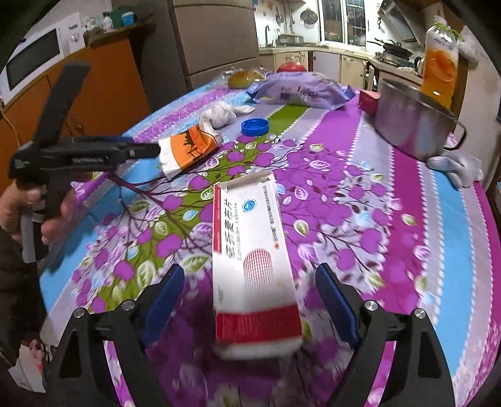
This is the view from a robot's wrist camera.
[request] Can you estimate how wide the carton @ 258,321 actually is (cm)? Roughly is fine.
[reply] 5
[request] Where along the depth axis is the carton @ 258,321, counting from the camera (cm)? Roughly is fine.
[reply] 10
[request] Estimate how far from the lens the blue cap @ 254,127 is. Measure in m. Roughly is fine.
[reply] 0.26
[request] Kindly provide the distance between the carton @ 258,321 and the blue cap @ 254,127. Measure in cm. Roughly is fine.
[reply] 25
